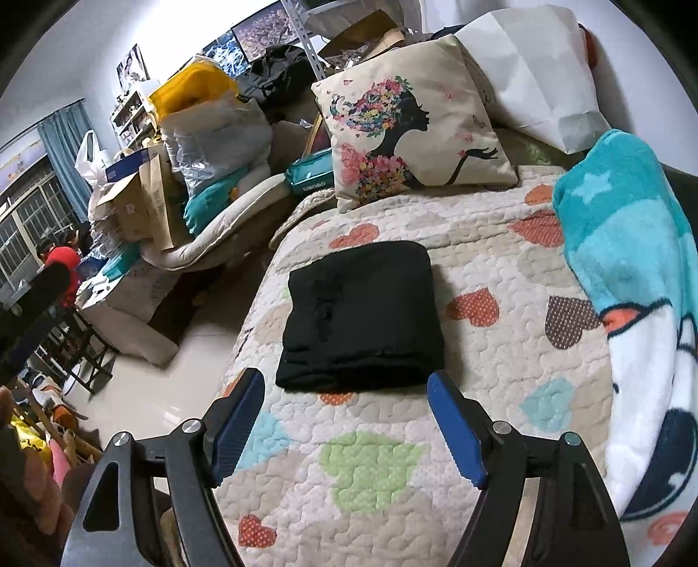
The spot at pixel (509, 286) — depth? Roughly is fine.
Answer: About 285 millimetres
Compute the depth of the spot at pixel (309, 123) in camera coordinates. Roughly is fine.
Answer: About 847 millimetres
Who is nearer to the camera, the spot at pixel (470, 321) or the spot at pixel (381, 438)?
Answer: The spot at pixel (381, 438)
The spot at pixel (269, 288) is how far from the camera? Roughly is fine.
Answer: About 478 millimetres
